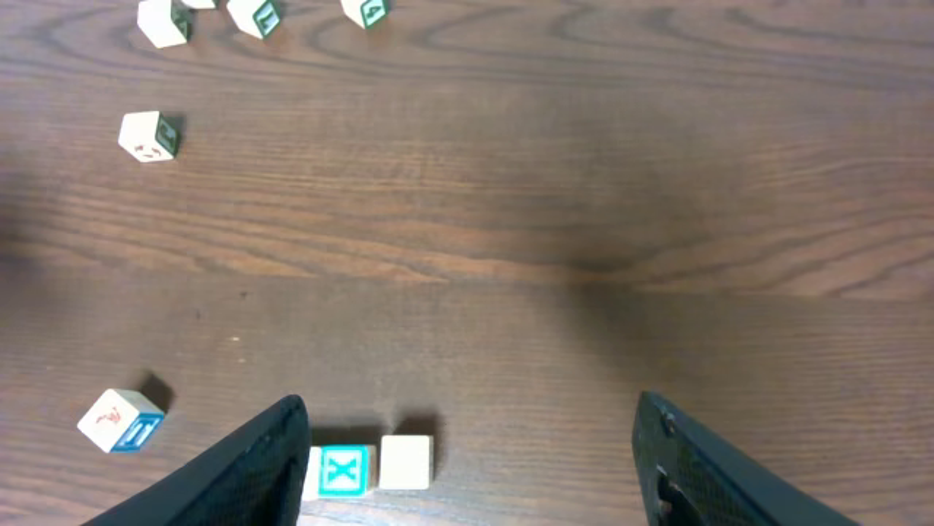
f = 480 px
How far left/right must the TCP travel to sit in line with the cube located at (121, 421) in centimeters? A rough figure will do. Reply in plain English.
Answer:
Something like 23 cm to the left.
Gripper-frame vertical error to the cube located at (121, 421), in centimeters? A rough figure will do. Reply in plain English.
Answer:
The up/down move of the end effector in its own frame that lines it up with the cube located at (121, 421) is 16 cm down.
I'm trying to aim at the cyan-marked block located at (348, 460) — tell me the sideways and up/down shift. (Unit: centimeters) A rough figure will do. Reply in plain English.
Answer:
It needs 7 cm to the left and 17 cm down.
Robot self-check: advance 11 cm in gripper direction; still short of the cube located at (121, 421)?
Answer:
Yes
